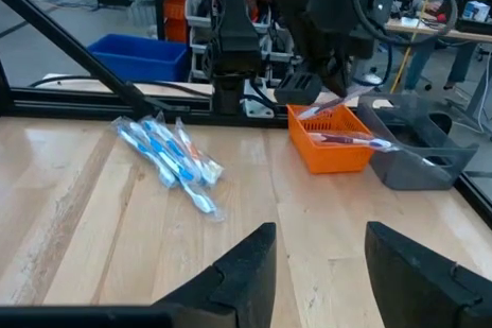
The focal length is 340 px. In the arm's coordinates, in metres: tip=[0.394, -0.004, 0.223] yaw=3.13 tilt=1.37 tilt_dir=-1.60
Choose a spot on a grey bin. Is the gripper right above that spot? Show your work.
Grey bin: at (425, 166)
Going straight down, the gripper lands: below the image
Gap right in the image ≈ 0.214 m
Gap up in the image ≈ 0.355 m
Image right, in the arm's axes = (cos(yaw), sin(yaw)) = (cos(3.13), sin(3.13)) = (-1.000, 0.012)
Image up, in the arm's axes = (-sin(yaw), cos(yaw)) = (-0.012, -1.000)
Move = gap right · image right + gap up · image up = 0.214 · (-1.000, 0.012) + 0.355 · (-0.012, -1.000) = (-0.218, -0.352) m
Target = tip + move = (0.394, -0.004) + (-0.218, -0.352) = (0.176, -0.356) m
Length of the move = √((-0.218)² + (-0.352)²) = 0.414 m
Lined up (within 0.02 m)? 0.414 ≥ 0.02, so no
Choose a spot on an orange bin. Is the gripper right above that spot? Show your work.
Orange bin: at (331, 158)
Going straight down, the gripper lands: below the image
Gap right in the image ≈ 0.074 m
Gap up in the image ≈ 0.365 m
Image right, in the arm's axes = (cos(yaw), sin(yaw)) = (cos(3.13), sin(3.13)) = (-1.000, 0.012)
Image up, in the arm's axes = (-sin(yaw), cos(yaw)) = (-0.012, -1.000)
Move = gap right · image right + gap up · image up = 0.074 · (-1.000, 0.012) + 0.365 · (-0.012, -1.000) = (-0.078, -0.364) m
Target = tip + move = (0.394, -0.004) + (-0.078, -0.364) = (0.316, -0.368) m
Length of the move = √((-0.078)² + (-0.364)²) = 0.372 m
Lined up (within 0.02 m)? 0.372 ≥ 0.02, so no
